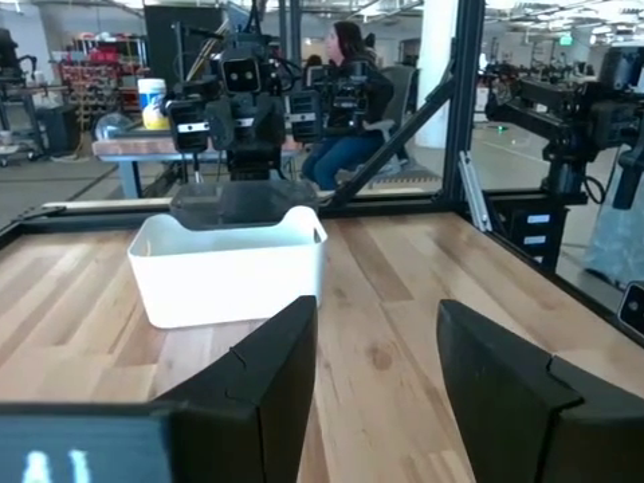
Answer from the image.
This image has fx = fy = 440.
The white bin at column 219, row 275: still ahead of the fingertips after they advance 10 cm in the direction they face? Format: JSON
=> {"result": true}
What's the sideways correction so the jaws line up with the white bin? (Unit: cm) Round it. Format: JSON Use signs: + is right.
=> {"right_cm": -14}
